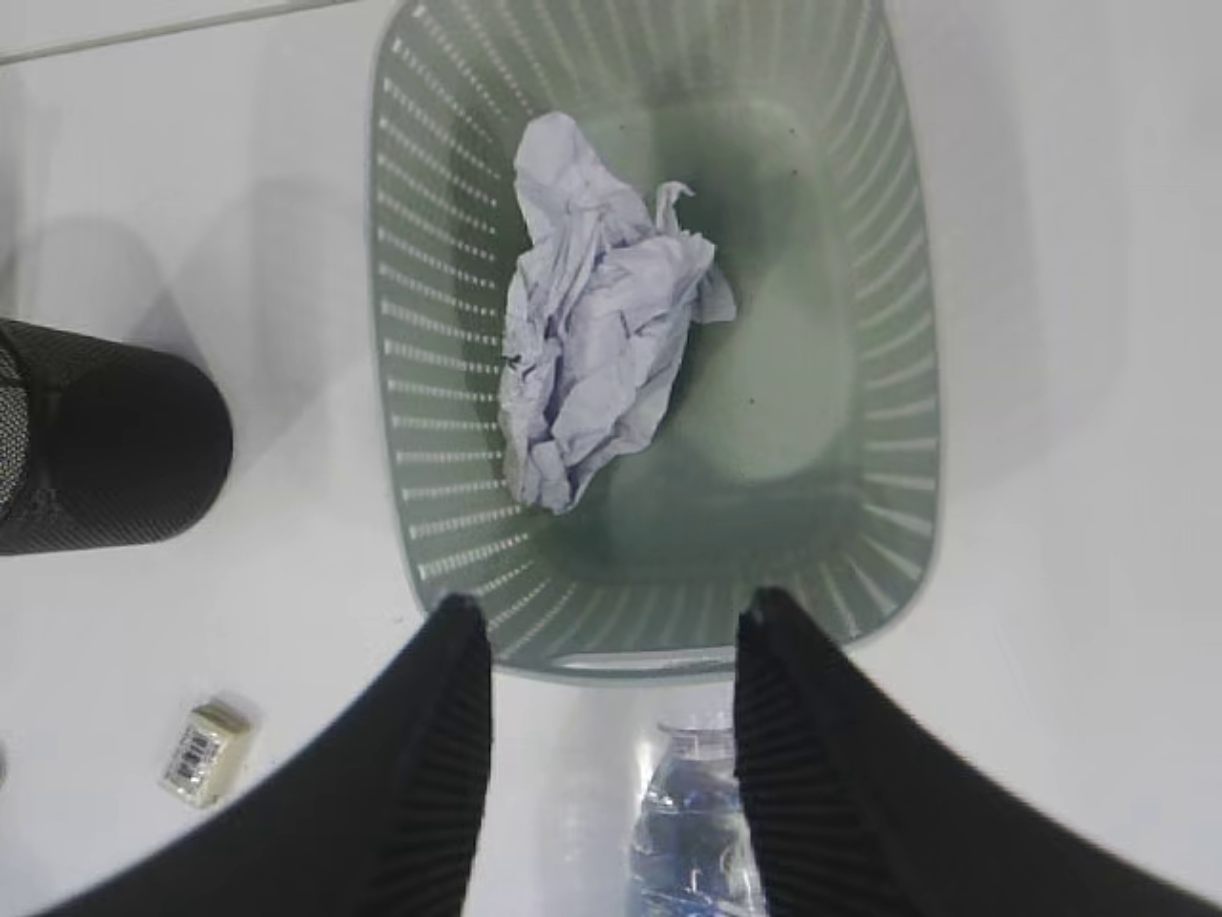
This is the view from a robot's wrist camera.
How much distance lies between the sage-green basket near x=900, y=383 and the waste paper near x=590, y=337, point to point?
0.10 m.
